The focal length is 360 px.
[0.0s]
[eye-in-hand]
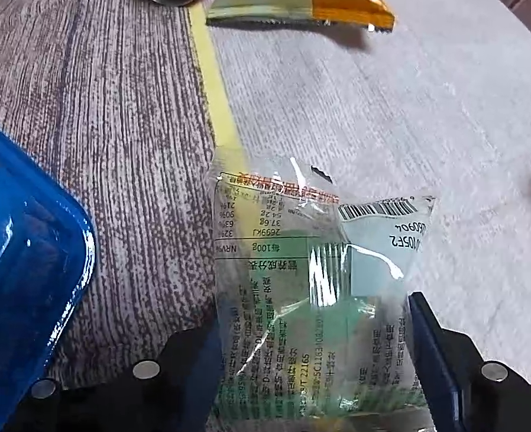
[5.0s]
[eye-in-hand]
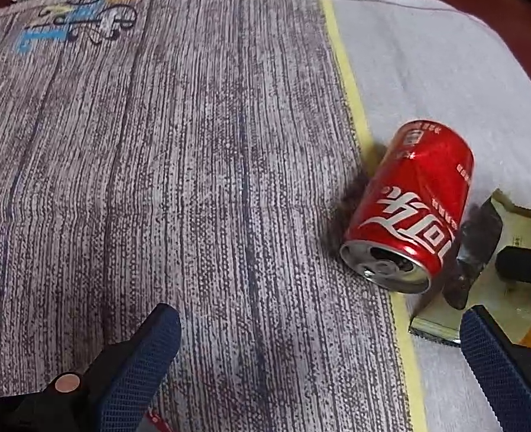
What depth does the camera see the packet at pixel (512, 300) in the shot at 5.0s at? About 16.2cm.
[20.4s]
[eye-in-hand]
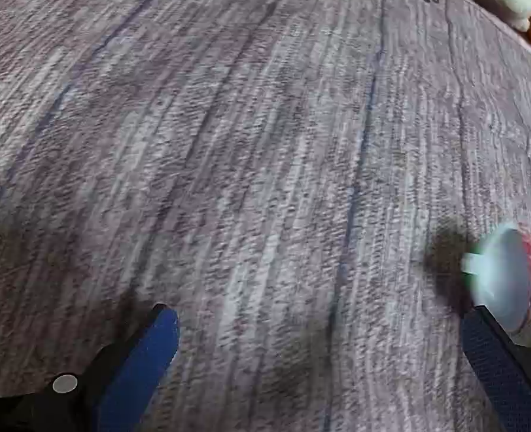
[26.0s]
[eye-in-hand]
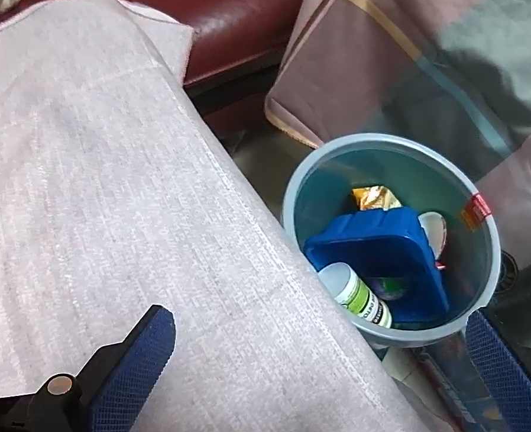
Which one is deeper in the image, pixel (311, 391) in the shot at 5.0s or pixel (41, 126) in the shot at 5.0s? Pixel (41, 126) in the shot at 5.0s.
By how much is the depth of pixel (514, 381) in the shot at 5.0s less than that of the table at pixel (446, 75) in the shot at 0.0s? 11.5cm.
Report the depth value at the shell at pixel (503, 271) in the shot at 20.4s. About 15.5cm.
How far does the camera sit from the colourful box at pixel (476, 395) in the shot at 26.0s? About 50.9cm.
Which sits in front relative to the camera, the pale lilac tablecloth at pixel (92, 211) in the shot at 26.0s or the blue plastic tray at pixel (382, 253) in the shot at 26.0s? The pale lilac tablecloth.
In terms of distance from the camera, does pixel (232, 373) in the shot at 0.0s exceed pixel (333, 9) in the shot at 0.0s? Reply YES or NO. NO.
